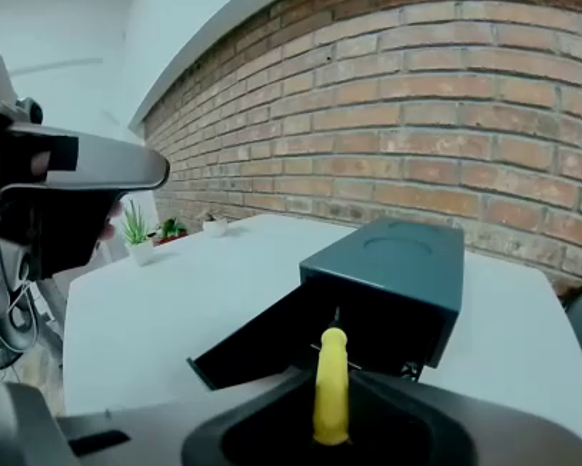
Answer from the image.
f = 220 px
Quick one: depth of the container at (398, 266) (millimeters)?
About 183mm
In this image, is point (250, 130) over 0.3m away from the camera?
Yes
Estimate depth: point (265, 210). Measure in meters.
About 0.780m
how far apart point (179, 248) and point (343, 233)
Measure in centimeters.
About 38.6cm
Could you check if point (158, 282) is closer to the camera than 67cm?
Yes
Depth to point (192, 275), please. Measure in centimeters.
About 35.5cm
